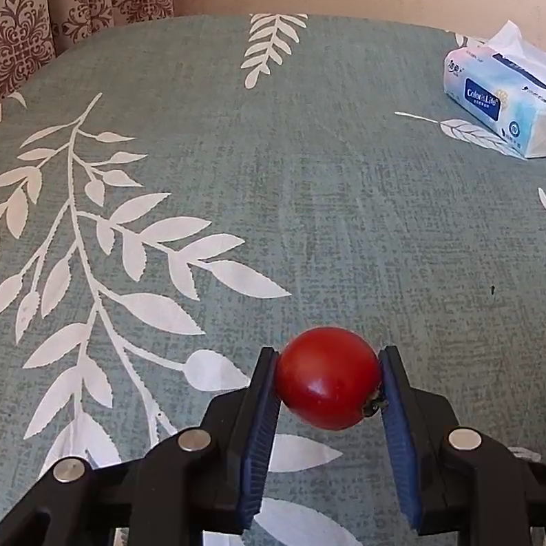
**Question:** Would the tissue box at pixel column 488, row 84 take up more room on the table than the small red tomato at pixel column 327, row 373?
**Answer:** yes

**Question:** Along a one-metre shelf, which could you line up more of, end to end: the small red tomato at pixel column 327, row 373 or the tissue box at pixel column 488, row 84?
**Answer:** the small red tomato

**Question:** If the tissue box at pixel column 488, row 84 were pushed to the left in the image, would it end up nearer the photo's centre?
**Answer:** yes

